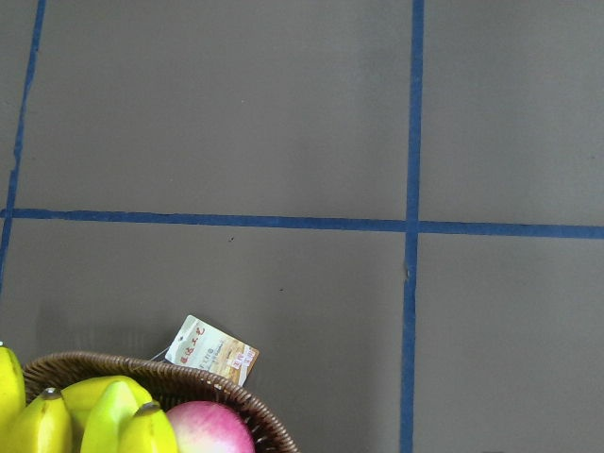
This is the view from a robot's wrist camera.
(1) Depth of the paper tag from the viewer? It may not be in the frame, in which case answer 'not visible'.
Solution: 37.6 centimetres.
(2) nearer the camera? the pink-red apple or the point at (44, 124)
It may not be in the frame, in which case answer 'not visible'.
Solution: The pink-red apple.
(3) For this image, is the point at (219, 327) less than 20 centimetres away from the camera? Return a boolean.
Solution: False
